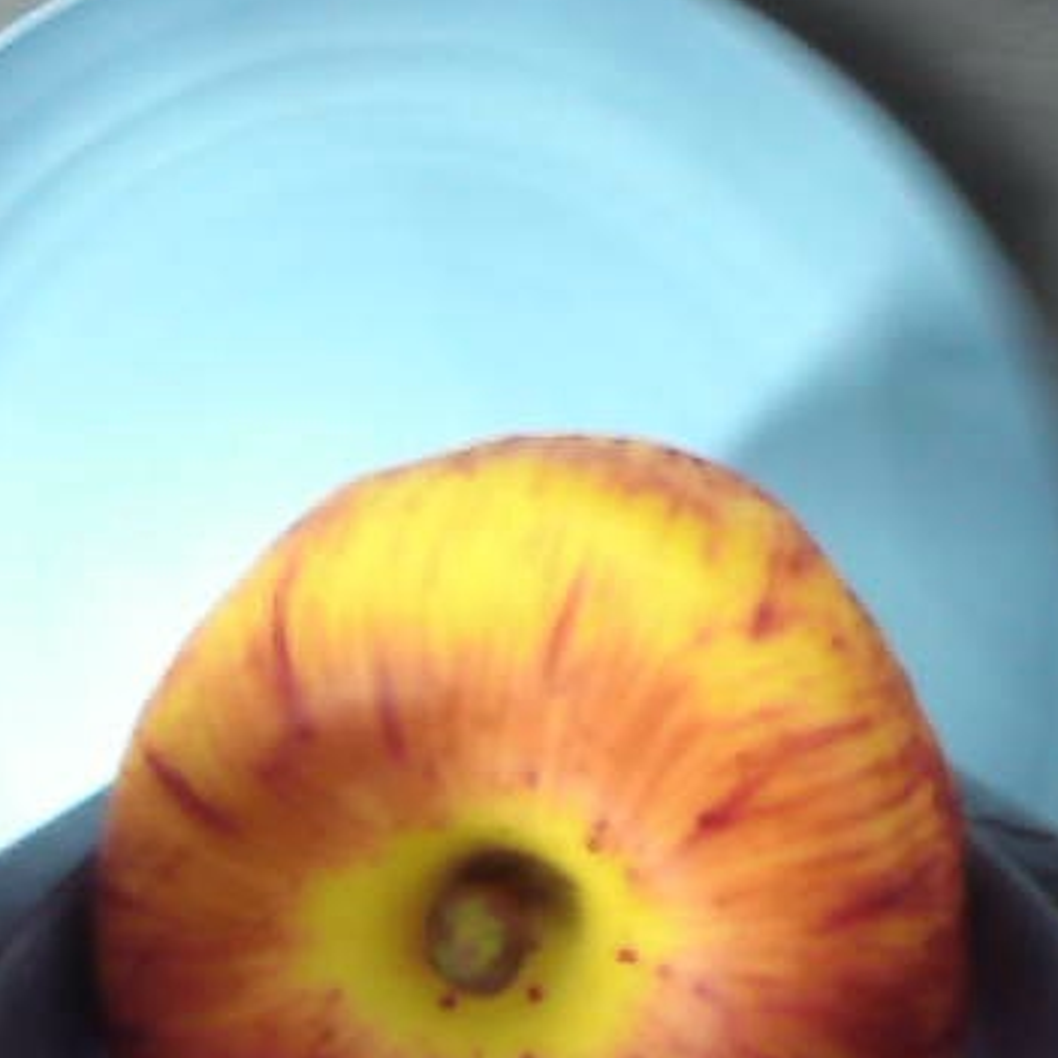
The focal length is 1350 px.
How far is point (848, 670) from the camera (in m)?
0.093
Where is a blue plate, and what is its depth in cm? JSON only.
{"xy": [327, 197], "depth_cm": 21.1}
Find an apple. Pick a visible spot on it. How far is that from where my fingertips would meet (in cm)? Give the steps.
Where the fingertips would meet: pixel (540, 788), depth ~ 13.4 cm
Apple: pixel (535, 809), depth ~ 9.1 cm
Forward = object depth - fingertip depth = 9.1 - 13.4 = -4.3 cm
Right of the fingertips ~ 0.0 cm
Down from the fingertips ~ -0.7 cm
Distance = sqrt(forward**2 + right**2 + down**2) = sqrt((-4.3)**2 + 0.0**2 + (-0.7)**2) = 4.4 cm
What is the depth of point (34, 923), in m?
0.096
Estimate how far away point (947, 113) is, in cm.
19.4
